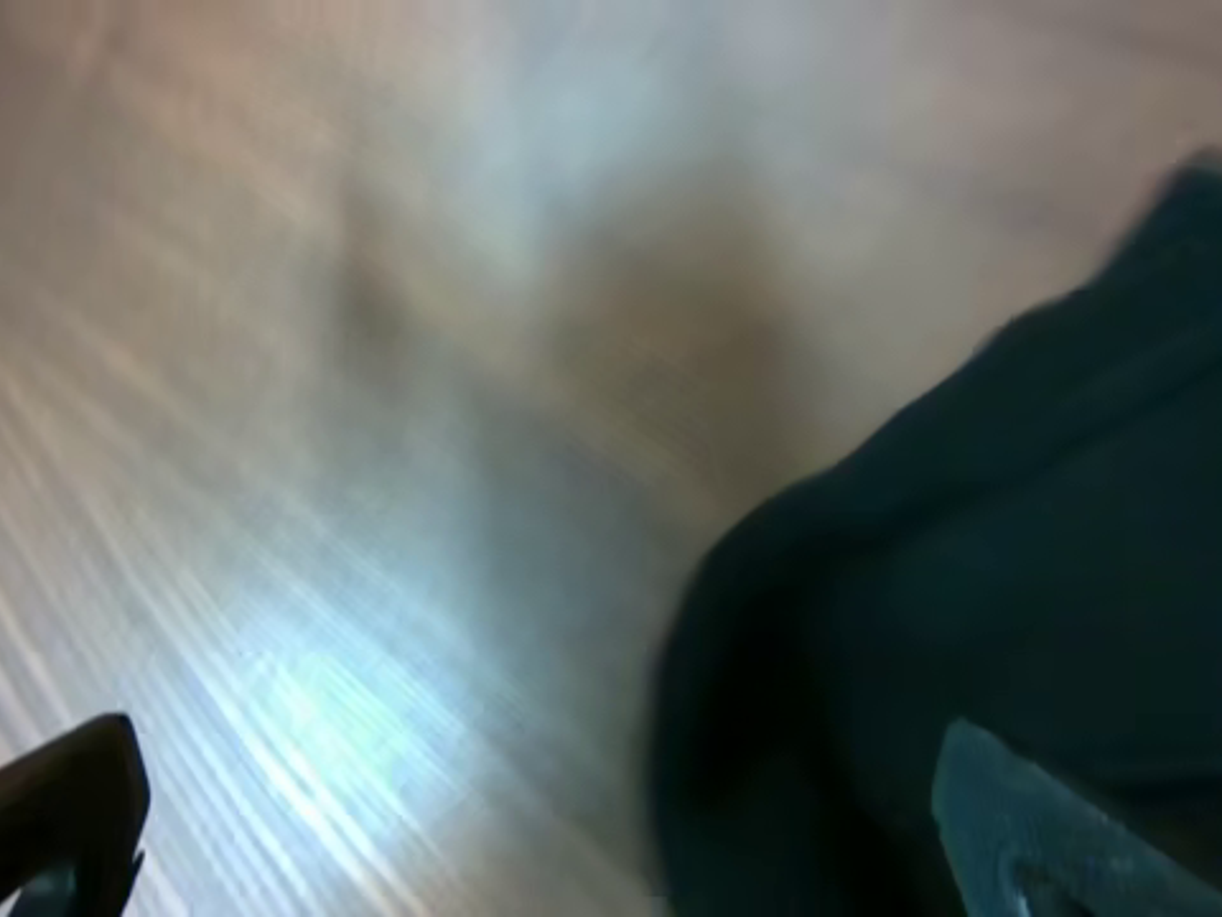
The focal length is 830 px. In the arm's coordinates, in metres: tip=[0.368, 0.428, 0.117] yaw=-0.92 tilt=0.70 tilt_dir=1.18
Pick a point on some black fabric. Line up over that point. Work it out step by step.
Black fabric: pixel (1070, 571)
Going straight down, the gripper lands at: (748, 673)
Offset right in the picture: about 0.070 m
Offset up in the picture: about 0.024 m
Picture right, in the arm's axes = (cos(yaw), sin(yaw)) = (cos(-0.92), sin(-0.92)) = (0.606, -0.796)
Picture up, in the arm's axes = (-sin(yaw), cos(yaw)) = (0.796, 0.606)
Move = offset right * picture right + offset up * picture up = 0.070 * (0.606, -0.796) + 0.024 * (0.796, 0.606) = (0.062, -0.041) m
New position = tip + move = (0.368, 0.428) + (0.062, -0.041) = (0.430, 0.387) m
Distance to move = sqrt(0.062^2 + (-0.041)^2) = 0.074 m
Lined up before moving (within 0.02 m)? 0.074 >= 0.02, so no
